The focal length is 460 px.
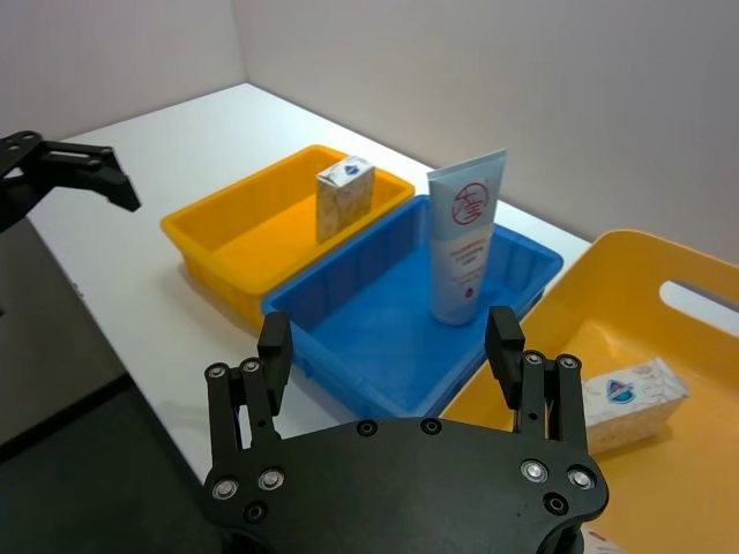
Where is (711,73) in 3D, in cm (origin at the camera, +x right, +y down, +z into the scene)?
(27.6, -16.3, 36.5)

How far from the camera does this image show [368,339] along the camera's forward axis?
461mm

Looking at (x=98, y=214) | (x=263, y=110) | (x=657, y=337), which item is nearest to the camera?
(x=657, y=337)

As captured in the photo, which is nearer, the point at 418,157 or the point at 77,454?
the point at 418,157

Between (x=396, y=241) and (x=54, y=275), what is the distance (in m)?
0.78

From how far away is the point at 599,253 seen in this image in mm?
390

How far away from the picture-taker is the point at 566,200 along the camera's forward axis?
1.772ft

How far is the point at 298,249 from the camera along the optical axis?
1.874 ft

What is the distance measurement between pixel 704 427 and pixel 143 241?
649mm

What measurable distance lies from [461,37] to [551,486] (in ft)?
1.74

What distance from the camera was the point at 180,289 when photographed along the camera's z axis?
1.750 feet

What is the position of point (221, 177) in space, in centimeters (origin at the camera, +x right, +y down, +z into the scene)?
(-23.8, -15.3, 71.5)

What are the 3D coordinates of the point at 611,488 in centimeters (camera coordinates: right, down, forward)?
(18.3, 16.4, 34.3)

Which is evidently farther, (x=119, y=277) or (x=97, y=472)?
(x=97, y=472)

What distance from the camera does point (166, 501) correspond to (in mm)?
968

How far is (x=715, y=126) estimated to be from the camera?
15.02 inches

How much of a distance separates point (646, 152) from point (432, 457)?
0.44m

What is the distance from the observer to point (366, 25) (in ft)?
2.06

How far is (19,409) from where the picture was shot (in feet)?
3.36

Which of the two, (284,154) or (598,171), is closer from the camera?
(598,171)

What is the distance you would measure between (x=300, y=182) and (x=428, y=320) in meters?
0.29

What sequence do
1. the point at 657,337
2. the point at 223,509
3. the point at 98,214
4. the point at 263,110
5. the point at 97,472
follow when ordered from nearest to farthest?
the point at 223,509 → the point at 657,337 → the point at 98,214 → the point at 263,110 → the point at 97,472

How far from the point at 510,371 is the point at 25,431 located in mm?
1290
